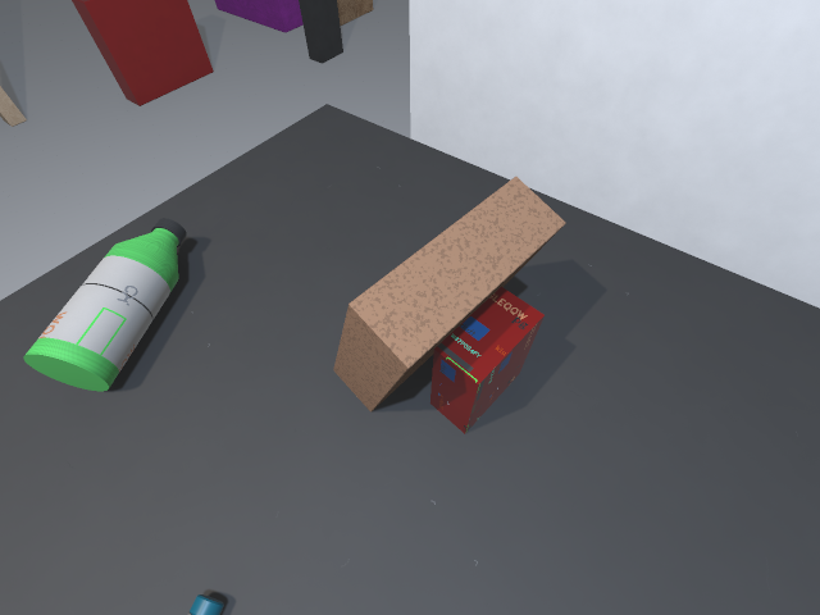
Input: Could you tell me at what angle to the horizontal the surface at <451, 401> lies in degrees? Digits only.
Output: 90
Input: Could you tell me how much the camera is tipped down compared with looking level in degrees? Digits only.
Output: 54
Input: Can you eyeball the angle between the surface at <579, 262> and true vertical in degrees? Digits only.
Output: 90
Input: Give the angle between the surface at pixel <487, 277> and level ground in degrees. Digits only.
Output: 19
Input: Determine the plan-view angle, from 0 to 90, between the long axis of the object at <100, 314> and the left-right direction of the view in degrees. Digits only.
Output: 81
